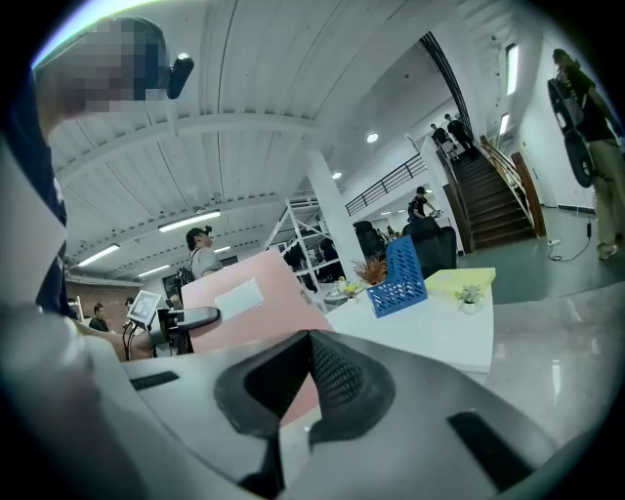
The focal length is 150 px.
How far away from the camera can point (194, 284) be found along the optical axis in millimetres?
260

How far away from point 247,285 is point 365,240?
205.4cm

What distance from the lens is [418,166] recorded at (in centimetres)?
483.7

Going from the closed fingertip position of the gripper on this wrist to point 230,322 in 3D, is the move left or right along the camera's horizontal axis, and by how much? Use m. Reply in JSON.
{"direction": "left", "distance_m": 0.141}

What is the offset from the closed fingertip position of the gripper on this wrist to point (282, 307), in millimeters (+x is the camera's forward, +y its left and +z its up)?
(169, 52, -54)

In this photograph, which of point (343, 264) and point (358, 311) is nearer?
point (358, 311)

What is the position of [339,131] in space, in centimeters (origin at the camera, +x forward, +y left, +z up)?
(386.8, -83.7, 385.9)

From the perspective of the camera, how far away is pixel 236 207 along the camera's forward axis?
2.784 metres

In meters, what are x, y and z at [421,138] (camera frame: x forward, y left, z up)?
(4.613, -4.757, 5.032)

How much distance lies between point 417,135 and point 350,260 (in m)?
7.256

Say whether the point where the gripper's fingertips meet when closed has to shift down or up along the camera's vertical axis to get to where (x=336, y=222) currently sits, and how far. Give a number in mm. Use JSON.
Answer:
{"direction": "up", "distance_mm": 449}

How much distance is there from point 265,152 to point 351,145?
4.248m

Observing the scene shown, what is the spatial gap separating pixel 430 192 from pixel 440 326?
6.978 meters

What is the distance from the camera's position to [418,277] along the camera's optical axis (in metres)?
0.565

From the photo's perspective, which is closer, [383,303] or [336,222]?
[383,303]

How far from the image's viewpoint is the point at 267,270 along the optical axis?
0.323m

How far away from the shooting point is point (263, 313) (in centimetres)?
25.7

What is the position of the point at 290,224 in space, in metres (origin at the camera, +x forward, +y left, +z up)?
(2.305, 0.359, 0.455)

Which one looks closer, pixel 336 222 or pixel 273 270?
pixel 273 270

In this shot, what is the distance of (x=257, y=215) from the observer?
3.884m

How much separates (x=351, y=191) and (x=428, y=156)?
5.136m

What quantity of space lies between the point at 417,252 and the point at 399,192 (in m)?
6.002

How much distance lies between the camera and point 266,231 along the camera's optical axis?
4.685 m

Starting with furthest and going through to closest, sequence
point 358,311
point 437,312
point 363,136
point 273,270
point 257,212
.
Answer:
1. point 363,136
2. point 257,212
3. point 358,311
4. point 437,312
5. point 273,270

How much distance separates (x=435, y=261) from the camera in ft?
3.290

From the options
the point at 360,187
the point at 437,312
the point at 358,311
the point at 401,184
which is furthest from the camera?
the point at 360,187

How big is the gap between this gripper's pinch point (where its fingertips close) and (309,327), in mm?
180
